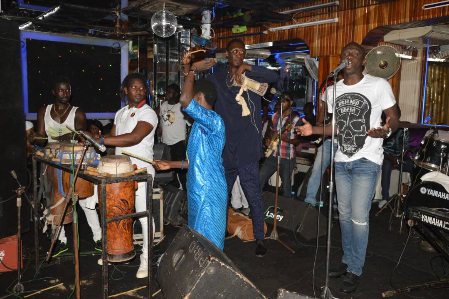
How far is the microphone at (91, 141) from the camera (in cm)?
299.2
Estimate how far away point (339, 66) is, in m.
2.97
